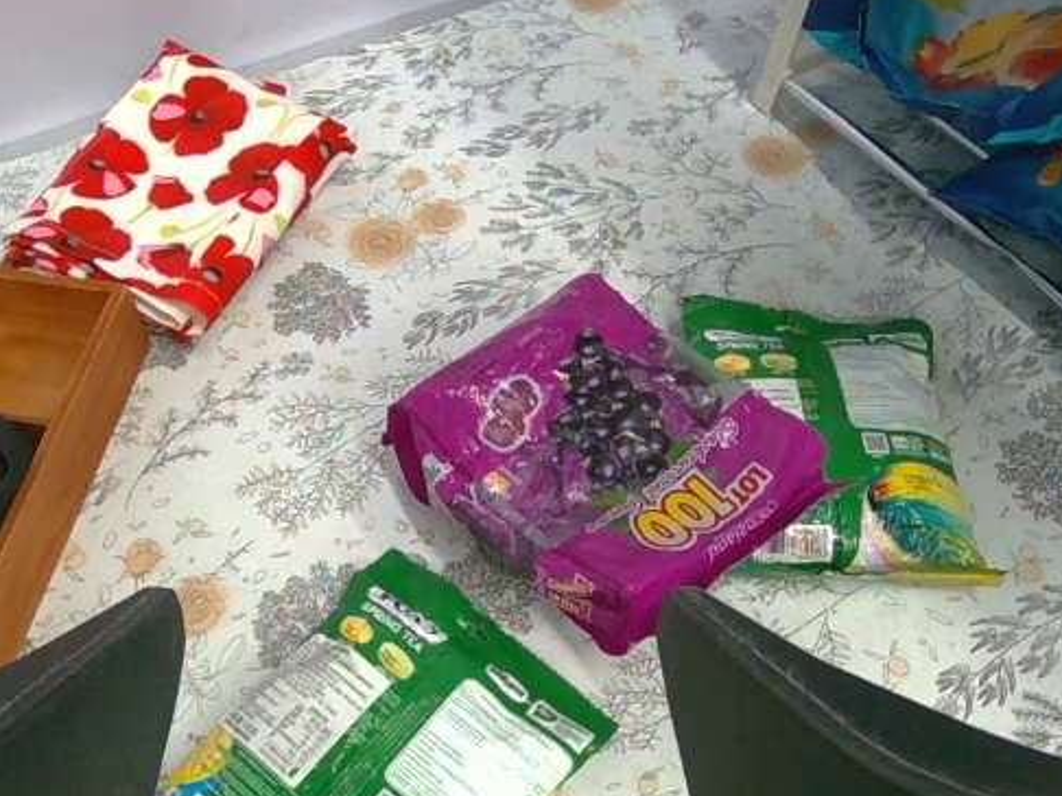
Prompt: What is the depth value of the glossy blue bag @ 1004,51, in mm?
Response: 504 mm.

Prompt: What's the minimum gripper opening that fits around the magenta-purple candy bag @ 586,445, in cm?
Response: 15.0 cm.

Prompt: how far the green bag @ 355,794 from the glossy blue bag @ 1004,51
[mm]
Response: 510 mm.

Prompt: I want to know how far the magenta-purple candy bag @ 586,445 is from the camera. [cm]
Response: 42.5 cm.

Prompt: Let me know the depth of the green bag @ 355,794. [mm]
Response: 372 mm.

